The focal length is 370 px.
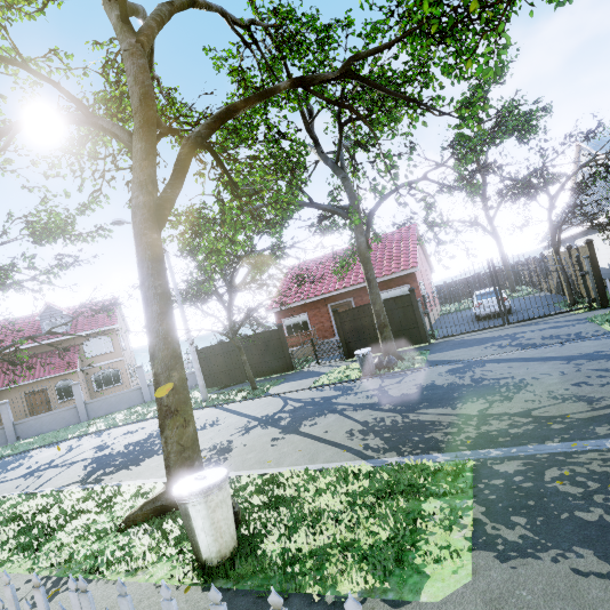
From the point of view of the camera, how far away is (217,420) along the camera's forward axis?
1272cm

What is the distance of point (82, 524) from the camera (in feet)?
21.4

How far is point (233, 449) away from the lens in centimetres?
889

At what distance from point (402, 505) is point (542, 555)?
1.64 meters

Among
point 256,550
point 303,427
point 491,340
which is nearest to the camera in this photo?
point 256,550

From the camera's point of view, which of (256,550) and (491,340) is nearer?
(256,550)

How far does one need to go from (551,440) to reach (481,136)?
15.7 m

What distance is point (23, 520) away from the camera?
7.69 meters

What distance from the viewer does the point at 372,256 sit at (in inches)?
963

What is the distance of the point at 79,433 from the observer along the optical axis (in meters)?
18.2

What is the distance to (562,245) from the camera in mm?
24455

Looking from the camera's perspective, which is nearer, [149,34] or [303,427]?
[149,34]

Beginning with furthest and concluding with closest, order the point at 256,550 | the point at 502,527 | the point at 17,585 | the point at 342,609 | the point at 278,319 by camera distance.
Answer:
the point at 278,319, the point at 17,585, the point at 256,550, the point at 502,527, the point at 342,609

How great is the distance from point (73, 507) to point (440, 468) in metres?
7.46

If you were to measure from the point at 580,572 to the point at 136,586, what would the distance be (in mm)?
4523

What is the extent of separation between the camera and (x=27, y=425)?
72.2 feet

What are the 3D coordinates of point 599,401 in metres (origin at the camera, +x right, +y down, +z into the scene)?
(4.96, 1.64, 5.92)

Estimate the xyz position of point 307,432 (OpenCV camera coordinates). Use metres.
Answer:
(0.08, 3.07, 8.62)

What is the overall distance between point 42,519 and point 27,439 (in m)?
17.2

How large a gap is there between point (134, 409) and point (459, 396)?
1974 centimetres

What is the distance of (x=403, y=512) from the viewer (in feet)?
13.9

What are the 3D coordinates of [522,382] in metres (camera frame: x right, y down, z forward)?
(4.88, 1.74, 7.95)

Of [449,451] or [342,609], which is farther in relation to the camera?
[449,451]
